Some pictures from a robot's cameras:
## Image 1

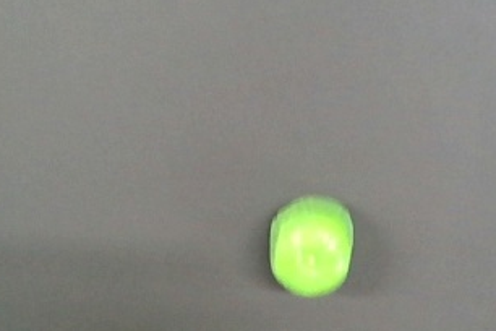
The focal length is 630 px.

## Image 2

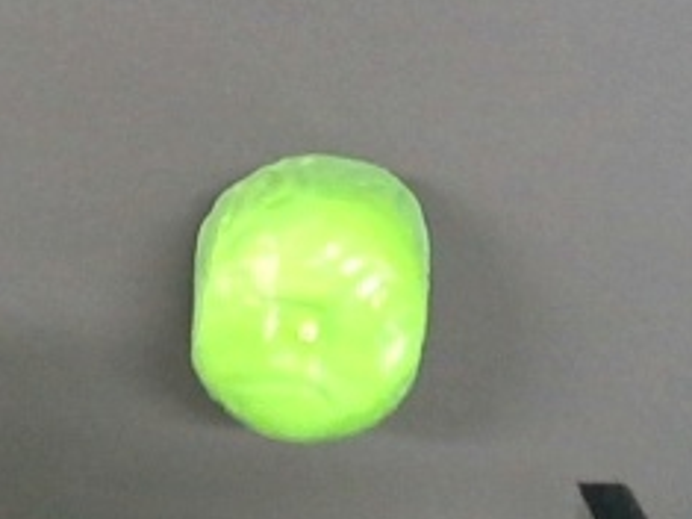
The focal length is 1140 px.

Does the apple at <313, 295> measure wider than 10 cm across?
No
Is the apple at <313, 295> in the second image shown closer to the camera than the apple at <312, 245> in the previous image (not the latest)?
Yes
